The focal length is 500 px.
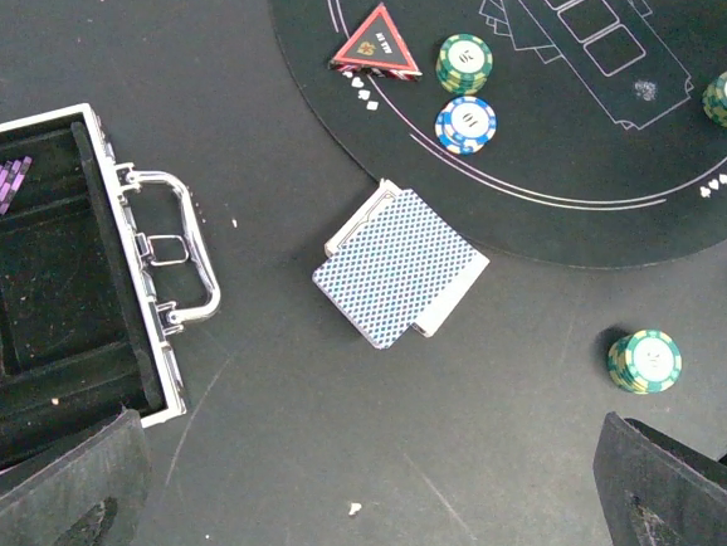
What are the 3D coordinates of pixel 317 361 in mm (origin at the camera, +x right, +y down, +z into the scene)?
(-30, 58, 323)

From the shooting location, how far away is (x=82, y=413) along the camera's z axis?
296mm

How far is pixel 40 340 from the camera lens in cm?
30.3

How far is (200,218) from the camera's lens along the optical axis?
1.107 feet

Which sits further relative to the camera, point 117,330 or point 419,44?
point 419,44

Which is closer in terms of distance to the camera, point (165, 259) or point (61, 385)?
point (61, 385)

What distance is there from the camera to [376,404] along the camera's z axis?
320 millimetres

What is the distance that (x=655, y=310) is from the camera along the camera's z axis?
1.159 ft

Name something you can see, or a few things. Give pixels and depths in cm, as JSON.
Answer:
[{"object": "open silver case", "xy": [154, 308], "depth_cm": 29.0}]

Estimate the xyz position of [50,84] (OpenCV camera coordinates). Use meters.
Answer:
(-0.222, -0.134, 0.349)

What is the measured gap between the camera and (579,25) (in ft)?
1.318

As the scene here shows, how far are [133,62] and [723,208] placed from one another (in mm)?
459

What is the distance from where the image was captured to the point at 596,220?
1.189 ft

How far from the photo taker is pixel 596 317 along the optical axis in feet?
1.140

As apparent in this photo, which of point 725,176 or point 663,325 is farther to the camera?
point 725,176

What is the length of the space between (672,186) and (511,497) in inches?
10.33

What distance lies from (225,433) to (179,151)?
0.638ft

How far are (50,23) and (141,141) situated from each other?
11.8 centimetres
